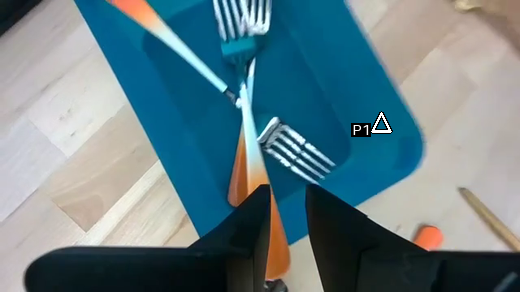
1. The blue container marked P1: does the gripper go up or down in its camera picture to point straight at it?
up
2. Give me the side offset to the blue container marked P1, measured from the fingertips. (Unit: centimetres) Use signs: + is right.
6.4
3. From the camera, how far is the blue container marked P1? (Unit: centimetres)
16.3
